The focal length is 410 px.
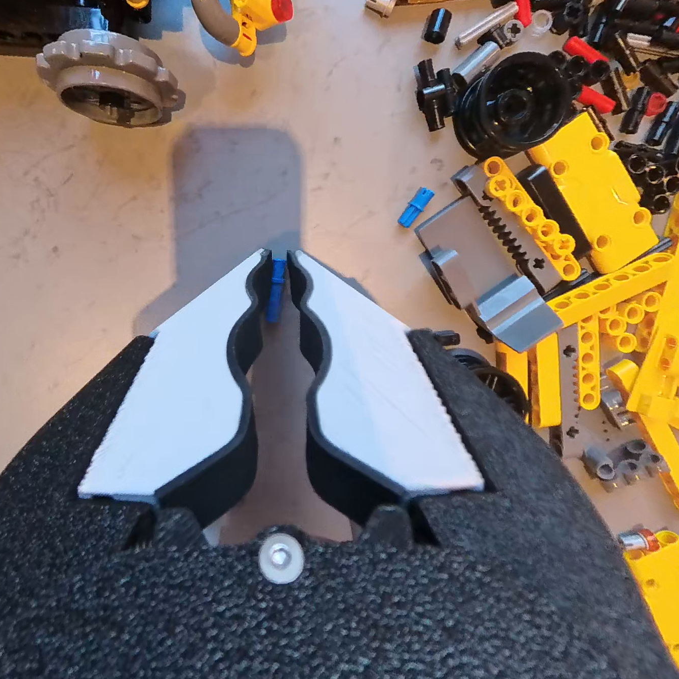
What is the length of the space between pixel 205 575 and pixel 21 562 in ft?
0.085

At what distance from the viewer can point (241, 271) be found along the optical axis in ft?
0.381

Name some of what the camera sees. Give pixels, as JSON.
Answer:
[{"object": "small blue connector pin", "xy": [275, 287]}]

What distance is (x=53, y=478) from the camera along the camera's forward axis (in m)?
0.062

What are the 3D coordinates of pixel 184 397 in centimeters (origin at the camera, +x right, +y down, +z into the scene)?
(-3.1, 1.1, 7.7)

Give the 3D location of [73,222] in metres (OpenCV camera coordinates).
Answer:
(-0.099, -0.044, 0.134)

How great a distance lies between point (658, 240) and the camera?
172 mm

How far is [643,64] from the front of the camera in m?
0.156

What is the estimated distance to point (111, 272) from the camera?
141 millimetres

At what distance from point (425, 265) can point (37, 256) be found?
0.147 m

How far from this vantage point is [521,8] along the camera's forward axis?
0.472 feet

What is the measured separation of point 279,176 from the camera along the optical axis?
0.145m

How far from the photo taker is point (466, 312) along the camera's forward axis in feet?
0.554

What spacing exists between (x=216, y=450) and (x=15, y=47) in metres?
0.155
